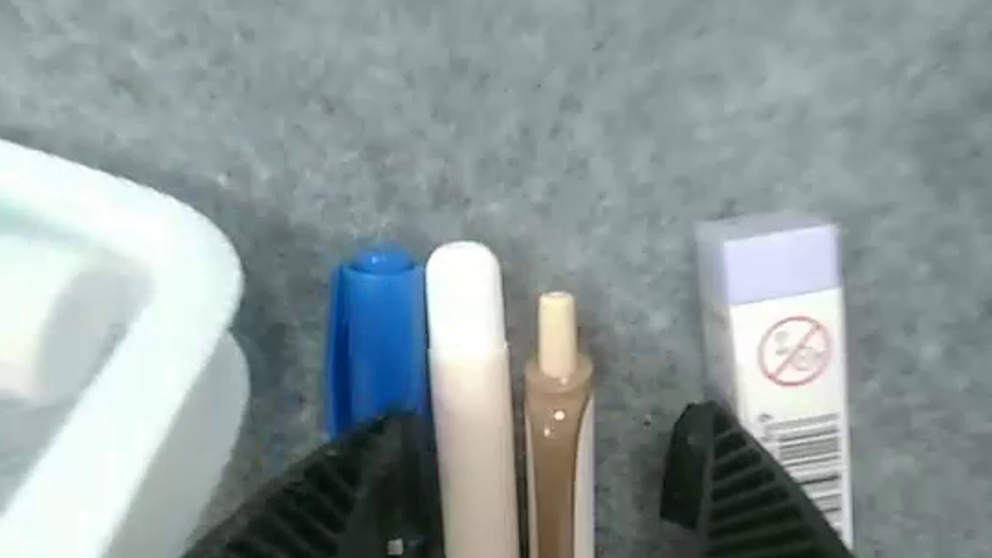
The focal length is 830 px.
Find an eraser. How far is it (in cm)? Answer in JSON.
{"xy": [782, 362], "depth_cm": 11.3}
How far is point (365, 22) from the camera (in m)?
0.110
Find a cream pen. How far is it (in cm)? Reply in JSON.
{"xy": [468, 391], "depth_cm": 11.9}
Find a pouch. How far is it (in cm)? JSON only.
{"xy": [143, 355], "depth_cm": 9.2}
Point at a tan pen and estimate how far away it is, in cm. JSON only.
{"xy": [558, 426], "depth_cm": 12.1}
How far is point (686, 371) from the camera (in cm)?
12.4
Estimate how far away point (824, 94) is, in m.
0.112
